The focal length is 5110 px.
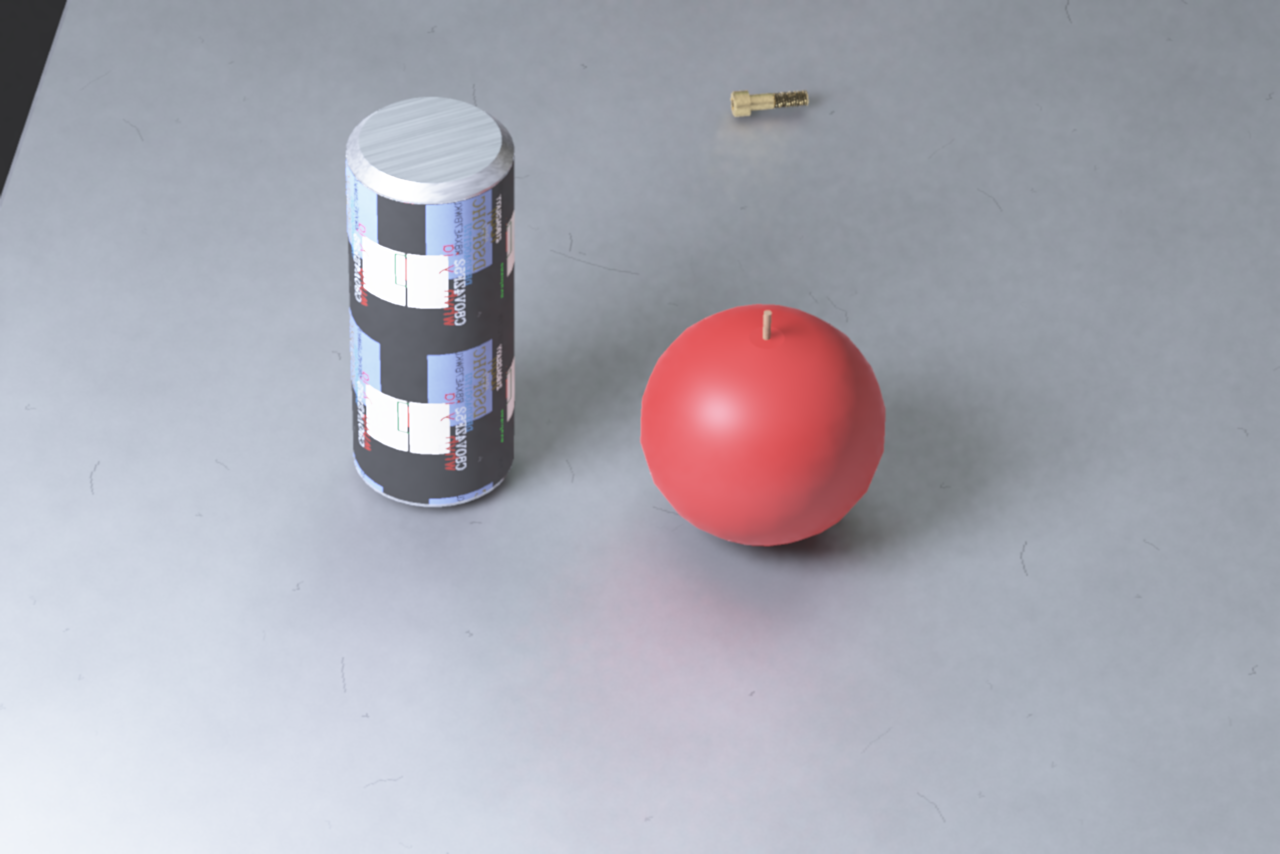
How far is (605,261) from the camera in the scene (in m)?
1.77

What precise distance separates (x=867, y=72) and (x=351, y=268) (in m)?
0.30

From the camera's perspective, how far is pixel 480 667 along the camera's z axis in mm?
1616

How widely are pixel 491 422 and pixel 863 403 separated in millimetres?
122

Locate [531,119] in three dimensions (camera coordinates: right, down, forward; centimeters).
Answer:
(-3.9, -11.0, 183.6)

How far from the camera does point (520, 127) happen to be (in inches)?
72.12

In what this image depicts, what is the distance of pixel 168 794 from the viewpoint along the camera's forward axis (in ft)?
5.15

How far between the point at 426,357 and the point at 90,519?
0.424 ft

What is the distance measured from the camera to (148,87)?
184.6 cm

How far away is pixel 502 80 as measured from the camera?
1853mm

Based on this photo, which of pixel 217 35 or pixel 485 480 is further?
pixel 217 35

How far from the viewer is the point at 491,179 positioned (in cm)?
159.4

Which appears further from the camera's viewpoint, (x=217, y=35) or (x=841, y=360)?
(x=217, y=35)

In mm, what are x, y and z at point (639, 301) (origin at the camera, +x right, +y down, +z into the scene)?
(0, -43, 1758)

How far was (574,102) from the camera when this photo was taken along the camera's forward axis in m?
1.84

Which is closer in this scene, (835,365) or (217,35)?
(835,365)

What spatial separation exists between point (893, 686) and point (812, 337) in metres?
0.12
